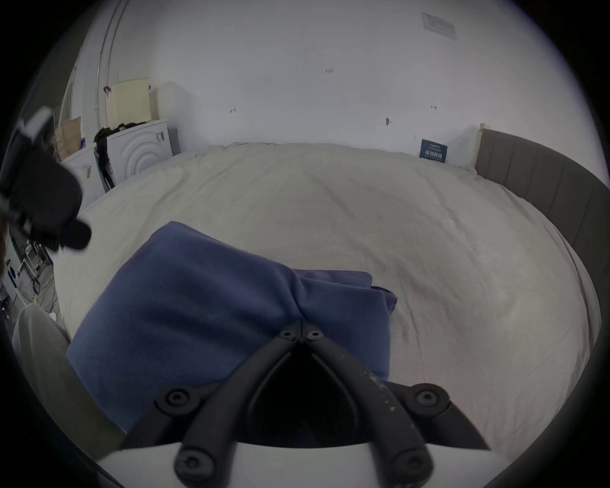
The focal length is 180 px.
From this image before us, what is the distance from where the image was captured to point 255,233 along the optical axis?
0.213m

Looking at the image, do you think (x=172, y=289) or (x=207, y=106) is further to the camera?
(x=207, y=106)

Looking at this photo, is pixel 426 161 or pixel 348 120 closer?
pixel 426 161

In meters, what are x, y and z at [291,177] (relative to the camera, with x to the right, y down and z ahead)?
(-0.030, -0.144, 0.369)

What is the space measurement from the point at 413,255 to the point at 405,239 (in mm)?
28

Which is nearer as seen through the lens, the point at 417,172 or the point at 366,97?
the point at 417,172

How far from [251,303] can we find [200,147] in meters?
1.554

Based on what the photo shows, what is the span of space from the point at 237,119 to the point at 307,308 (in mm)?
1329

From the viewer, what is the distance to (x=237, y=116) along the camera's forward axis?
96.4cm

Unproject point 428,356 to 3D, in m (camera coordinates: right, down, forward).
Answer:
(0.095, 0.086, 0.100)

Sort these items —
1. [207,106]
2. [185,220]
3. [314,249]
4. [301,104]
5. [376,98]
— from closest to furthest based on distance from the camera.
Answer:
[314,249] → [185,220] → [376,98] → [301,104] → [207,106]

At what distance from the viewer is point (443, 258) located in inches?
6.94

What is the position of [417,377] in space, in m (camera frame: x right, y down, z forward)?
(0.081, 0.095, 0.089)

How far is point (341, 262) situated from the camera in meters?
0.178

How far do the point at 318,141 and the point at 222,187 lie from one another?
0.848 metres

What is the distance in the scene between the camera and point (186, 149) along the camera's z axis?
118.9 centimetres

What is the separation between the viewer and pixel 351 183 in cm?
34.4

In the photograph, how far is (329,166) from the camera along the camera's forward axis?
43.8 cm

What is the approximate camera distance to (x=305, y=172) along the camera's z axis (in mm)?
401

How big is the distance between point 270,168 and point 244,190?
15.0cm

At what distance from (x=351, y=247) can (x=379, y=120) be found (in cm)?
100.2

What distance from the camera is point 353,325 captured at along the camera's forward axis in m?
0.098

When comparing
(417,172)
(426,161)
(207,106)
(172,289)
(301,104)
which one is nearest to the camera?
(172,289)
